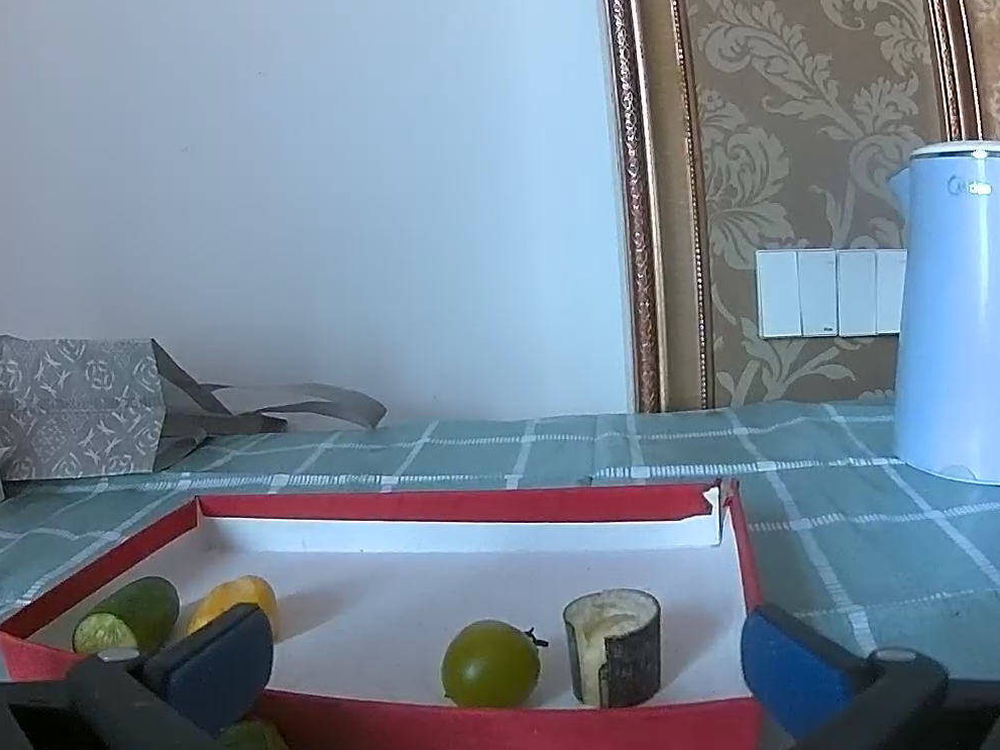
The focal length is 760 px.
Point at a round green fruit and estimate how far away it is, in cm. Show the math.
Position in the image: (491, 660)
Edges: (442, 663), (539, 663)
Apparent size = 539 - 442 = 97 px
Physical size: about 3.5 cm
Depth = focal length * physical size / apparent size = 760 * 3.5 / 97 = 27.4 cm
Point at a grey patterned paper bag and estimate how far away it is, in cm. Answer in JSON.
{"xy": [66, 410], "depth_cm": 59.9}
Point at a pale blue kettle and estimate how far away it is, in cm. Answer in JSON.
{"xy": [996, 368], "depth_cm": 43.1}
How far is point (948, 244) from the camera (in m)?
0.446
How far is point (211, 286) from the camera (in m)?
0.883
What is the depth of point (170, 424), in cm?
62.3
